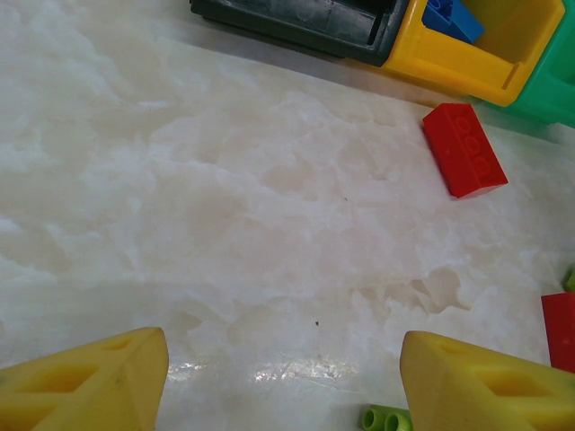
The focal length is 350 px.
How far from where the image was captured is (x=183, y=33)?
0.202 meters

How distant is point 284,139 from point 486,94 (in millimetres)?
163

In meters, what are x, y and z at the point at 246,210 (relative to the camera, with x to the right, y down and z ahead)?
(-0.018, -0.004, 0.178)

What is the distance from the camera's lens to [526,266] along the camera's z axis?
25.3 centimetres

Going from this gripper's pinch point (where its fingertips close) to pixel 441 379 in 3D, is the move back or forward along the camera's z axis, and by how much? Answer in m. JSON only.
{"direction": "back", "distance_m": 0.021}

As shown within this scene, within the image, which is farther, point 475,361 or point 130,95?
point 130,95

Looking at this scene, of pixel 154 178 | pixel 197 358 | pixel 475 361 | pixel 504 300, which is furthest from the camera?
pixel 504 300

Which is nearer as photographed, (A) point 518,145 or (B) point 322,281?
(B) point 322,281

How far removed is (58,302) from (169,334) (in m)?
0.043

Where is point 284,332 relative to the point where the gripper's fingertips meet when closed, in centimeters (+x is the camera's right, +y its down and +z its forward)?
(0.0, 1.9, 7.0)

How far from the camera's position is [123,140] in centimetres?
16.5

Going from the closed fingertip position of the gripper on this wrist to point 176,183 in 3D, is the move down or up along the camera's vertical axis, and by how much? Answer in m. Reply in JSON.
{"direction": "up", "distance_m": 0.051}

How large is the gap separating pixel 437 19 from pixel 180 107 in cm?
18.2

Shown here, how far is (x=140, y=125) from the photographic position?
17.2 centimetres

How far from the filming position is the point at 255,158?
0.628 ft

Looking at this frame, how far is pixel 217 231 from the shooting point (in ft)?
0.552

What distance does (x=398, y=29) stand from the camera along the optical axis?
8.24 inches

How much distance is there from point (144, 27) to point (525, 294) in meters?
0.294

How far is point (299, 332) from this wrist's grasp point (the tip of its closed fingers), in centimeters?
7.6

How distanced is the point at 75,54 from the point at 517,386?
0.212 metres

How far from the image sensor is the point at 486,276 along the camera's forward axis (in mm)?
232

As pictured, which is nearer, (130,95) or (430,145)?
(130,95)

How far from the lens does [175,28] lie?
20.1cm

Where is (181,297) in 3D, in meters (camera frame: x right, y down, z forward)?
(-0.043, 0.034, 0.151)

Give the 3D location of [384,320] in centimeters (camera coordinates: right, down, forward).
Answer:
(5.5, 5.4, 18.8)

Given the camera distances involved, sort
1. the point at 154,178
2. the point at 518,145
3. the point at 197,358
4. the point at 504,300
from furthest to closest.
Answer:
the point at 518,145 > the point at 504,300 > the point at 154,178 > the point at 197,358
